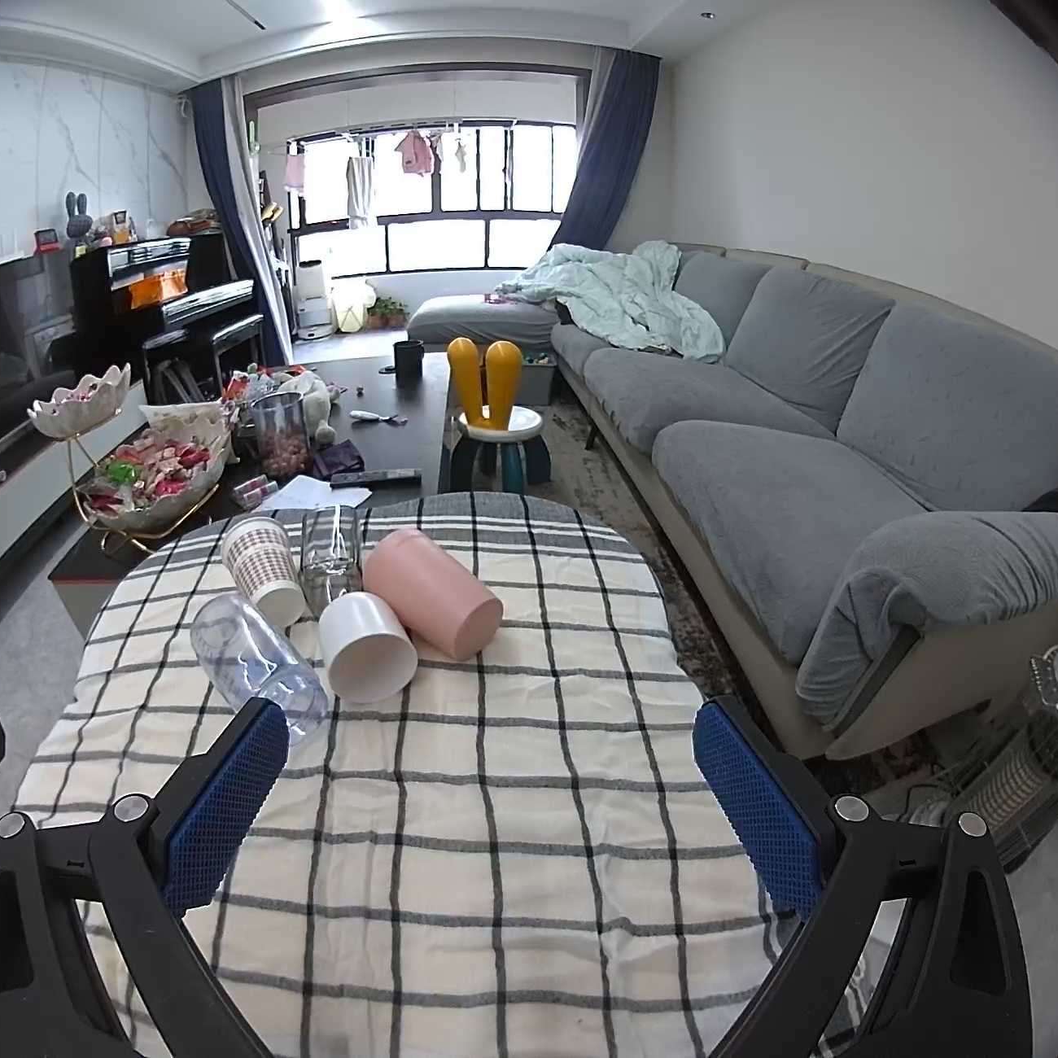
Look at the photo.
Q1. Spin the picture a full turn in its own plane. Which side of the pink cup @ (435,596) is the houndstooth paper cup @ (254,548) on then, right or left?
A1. Left.

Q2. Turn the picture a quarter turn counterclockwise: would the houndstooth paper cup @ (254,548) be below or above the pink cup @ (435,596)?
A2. Below.

